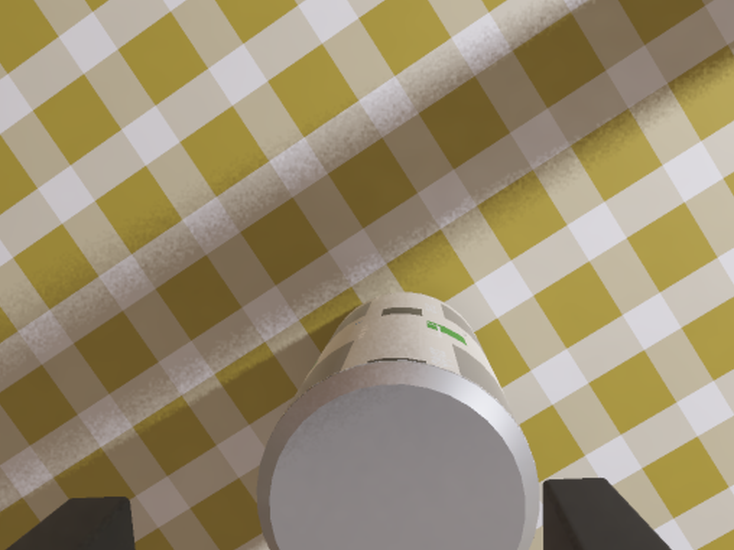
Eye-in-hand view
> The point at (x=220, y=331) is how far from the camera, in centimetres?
I'd say 26.2 cm.
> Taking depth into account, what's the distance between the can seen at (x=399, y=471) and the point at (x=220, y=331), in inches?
The distance is about 5.7 in.
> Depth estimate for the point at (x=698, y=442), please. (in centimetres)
Roughly 25.1 cm from the viewpoint.
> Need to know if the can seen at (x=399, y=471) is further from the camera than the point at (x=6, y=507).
Nope.
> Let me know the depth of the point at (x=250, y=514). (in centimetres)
Depth: 27.0 cm.
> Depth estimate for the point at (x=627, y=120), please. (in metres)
I'd say 0.239 m.
